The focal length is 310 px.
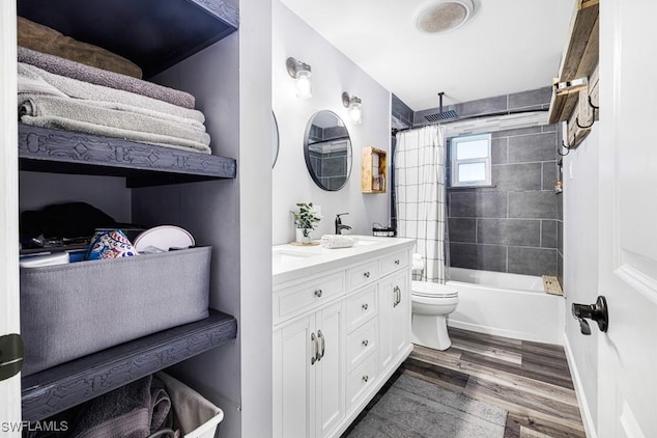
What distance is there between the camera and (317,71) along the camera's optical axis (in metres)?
2.31

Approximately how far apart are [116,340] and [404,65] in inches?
115

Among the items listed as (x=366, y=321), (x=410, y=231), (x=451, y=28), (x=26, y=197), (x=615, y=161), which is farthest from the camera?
(x=410, y=231)

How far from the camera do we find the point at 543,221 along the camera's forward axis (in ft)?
11.2

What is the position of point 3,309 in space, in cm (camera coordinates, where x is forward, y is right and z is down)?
(39, -41, 11)

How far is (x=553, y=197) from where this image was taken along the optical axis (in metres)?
3.35

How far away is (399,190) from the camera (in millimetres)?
3440

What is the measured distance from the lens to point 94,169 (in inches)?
30.1

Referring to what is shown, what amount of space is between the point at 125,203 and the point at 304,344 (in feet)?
2.74

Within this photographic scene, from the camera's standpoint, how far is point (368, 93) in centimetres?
297

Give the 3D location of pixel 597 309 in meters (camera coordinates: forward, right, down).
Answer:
(0.66, 0.57, 0.19)

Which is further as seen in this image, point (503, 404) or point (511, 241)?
point (511, 241)

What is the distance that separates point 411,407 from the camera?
6.03 ft

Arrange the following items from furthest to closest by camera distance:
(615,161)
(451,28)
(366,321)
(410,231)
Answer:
(410,231) → (451,28) → (366,321) → (615,161)

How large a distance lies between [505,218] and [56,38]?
3.99m

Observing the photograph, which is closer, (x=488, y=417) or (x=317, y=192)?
(x=488, y=417)

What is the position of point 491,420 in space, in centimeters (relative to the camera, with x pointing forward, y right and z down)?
(174, 91, 112)

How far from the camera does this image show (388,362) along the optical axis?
6.60 feet

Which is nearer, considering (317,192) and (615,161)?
(615,161)

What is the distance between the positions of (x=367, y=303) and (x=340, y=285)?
0.32m

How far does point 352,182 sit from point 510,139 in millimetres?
2131

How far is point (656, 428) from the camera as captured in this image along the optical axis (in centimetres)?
40

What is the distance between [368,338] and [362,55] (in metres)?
2.22
